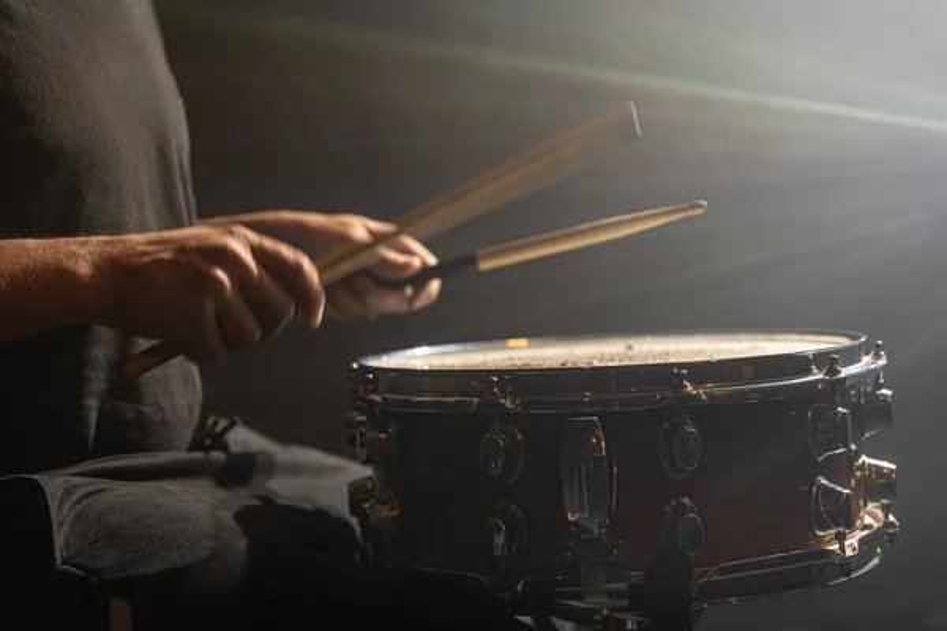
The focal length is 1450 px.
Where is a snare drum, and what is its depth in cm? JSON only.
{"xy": [630, 459], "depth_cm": 99.3}
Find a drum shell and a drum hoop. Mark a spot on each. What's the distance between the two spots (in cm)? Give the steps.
Drum shell: at (722, 485), depth: about 99.9 cm
Drum hoop: at (613, 377), depth: about 98.5 cm
Offset in the image plane: about 10.7 cm
Depth offset = 99.9 - 98.5 = 1.4 cm
Straight-line distance = sqrt(offset in the image plane^2 + depth offset^2) = sqrt(10.7^2 + 1.4^2) = 10.8 cm
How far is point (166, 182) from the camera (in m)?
1.252
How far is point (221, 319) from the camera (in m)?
1.014
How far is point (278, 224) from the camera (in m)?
1.360
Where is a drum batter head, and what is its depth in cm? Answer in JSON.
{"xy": [608, 365], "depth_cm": 100.6}
